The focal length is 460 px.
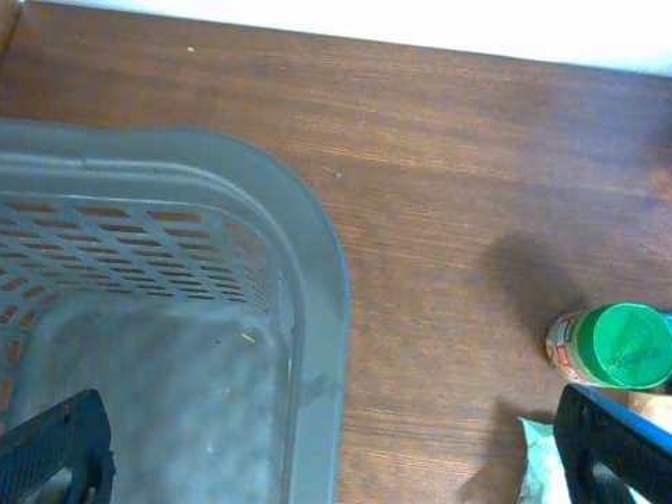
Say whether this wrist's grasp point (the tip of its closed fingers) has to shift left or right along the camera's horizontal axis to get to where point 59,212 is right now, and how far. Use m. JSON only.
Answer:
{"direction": "left", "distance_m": 0.132}

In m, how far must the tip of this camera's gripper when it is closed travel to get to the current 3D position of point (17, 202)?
0.19

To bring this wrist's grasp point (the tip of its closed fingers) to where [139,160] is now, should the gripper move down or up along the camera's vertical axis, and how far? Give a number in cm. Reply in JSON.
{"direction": "up", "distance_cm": 6.9}

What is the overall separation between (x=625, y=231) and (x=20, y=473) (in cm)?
52.9

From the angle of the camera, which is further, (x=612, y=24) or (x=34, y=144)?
(x=612, y=24)

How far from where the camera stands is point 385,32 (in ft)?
1.66

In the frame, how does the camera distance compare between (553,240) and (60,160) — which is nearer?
(60,160)

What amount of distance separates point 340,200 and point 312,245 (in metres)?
0.32

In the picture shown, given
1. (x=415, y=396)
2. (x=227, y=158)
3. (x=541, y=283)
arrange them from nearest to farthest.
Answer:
(x=227, y=158) < (x=415, y=396) < (x=541, y=283)

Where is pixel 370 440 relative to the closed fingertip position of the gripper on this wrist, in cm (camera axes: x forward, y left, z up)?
(31.9, -3.3, -13.8)

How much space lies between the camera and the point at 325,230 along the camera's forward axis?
0.535 feet

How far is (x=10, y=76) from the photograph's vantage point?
50.6cm

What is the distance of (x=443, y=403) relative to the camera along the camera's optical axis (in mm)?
422

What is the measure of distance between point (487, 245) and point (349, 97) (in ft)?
0.72

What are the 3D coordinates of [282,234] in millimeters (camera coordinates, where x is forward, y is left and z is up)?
(163, 19, 6)

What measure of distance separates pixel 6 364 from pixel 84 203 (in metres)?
0.27

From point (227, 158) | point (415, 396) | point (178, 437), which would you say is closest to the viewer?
point (227, 158)

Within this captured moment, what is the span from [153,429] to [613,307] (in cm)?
39.4

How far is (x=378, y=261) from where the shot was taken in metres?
0.46

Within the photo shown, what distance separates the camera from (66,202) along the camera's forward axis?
0.665 feet

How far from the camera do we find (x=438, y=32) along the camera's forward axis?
0.50 metres

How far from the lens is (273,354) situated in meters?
0.40

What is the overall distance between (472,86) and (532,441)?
369 mm

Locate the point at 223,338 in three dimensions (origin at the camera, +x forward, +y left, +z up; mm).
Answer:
(406, 100, -77)

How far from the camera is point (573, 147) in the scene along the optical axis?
48.8 cm

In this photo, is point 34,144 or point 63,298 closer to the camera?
point 34,144

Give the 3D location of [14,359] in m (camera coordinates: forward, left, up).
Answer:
(0.386, 0.276, -0.092)
